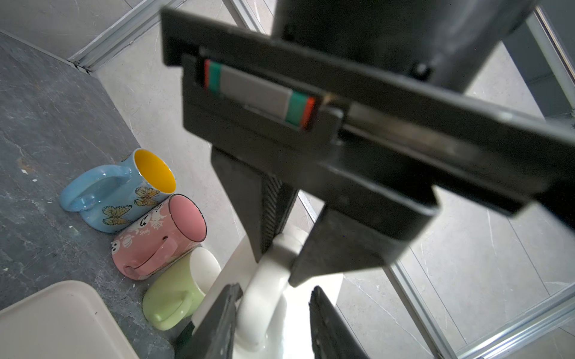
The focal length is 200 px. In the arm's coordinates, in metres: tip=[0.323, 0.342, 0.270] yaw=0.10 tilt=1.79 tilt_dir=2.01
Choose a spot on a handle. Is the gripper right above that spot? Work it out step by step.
Handle: pixel (76, 201)
Spot straight below the gripper: (278, 294)
Error right in the image ≈ -0.159 m
Error up in the image ≈ 0.167 m
Image right, in the arm's axes = (cos(yaw), sin(yaw)) = (cos(0.10), sin(0.10)) = (0.995, 0.100)
Image up, in the arm's axes = (-sin(yaw), cos(yaw)) = (-0.100, 0.995)
Move = error right · image right + error up · image up = -0.159 · (0.995, 0.100) + 0.167 · (-0.100, 0.995) = (-0.175, 0.150) m
New position = tip + move = (0.323, 0.342) + (-0.175, 0.150) = (0.148, 0.492) m
Distance to move = √((-0.175)² + 0.150²) = 0.230 m
Lined up (within 0.02 m)? 0.230 ≥ 0.02, so no
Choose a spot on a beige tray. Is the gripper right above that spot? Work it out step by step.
Beige tray: pixel (60, 323)
Spot straight below the gripper: (278, 294)
Error right in the image ≈ -0.047 m
Error up in the image ≈ 0.112 m, ignoring height (the point only appears below the landing spot because of the viewpoint)
Image right, in the arm's axes = (cos(yaw), sin(yaw)) = (cos(0.10), sin(0.10)) = (0.995, 0.100)
Image up, in the arm's axes = (-sin(yaw), cos(yaw)) = (-0.100, 0.995)
Move = error right · image right + error up · image up = -0.047 · (0.995, 0.100) + 0.112 · (-0.100, 0.995) = (-0.058, 0.107) m
New position = tip + move = (0.323, 0.342) + (-0.058, 0.107) = (0.265, 0.449) m
Distance to move = √((-0.058)² + 0.107²) = 0.122 m
Lined up (within 0.02 m)? 0.122 ≥ 0.02, so no
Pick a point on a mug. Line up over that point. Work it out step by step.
Mug: pixel (114, 192)
Spot straight below the gripper: (278, 294)
Error right in the image ≈ -0.146 m
Error up in the image ≈ 0.185 m
Image right, in the arm's axes = (cos(yaw), sin(yaw)) = (cos(0.10), sin(0.10)) = (0.995, 0.100)
Image up, in the arm's axes = (-sin(yaw), cos(yaw)) = (-0.100, 0.995)
Move = error right · image right + error up · image up = -0.146 · (0.995, 0.100) + 0.185 · (-0.100, 0.995) = (-0.164, 0.169) m
New position = tip + move = (0.323, 0.342) + (-0.164, 0.169) = (0.159, 0.511) m
Distance to move = √((-0.164)² + 0.169²) = 0.235 m
Lined up before moving (within 0.02 m)? 0.235 ≥ 0.02, so no
